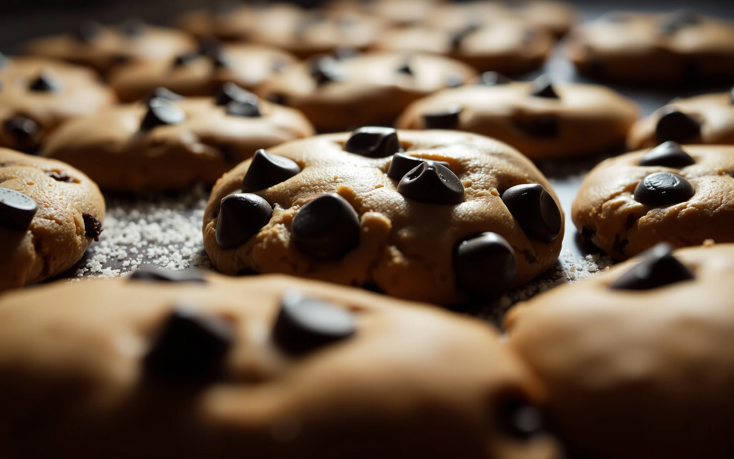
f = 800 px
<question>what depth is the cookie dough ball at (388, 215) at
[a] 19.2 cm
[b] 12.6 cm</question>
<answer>[b] 12.6 cm</answer>
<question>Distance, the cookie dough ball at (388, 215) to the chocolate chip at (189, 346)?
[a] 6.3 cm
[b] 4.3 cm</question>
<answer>[b] 4.3 cm</answer>
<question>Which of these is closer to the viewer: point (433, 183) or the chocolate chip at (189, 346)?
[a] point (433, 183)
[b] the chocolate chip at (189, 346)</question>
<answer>[b] the chocolate chip at (189, 346)</answer>
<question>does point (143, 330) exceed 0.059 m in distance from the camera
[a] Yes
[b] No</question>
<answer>[a] Yes</answer>
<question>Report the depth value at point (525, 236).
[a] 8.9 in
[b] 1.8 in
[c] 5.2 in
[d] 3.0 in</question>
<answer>[c] 5.2 in</answer>
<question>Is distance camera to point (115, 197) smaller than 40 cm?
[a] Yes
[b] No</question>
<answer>[a] Yes</answer>
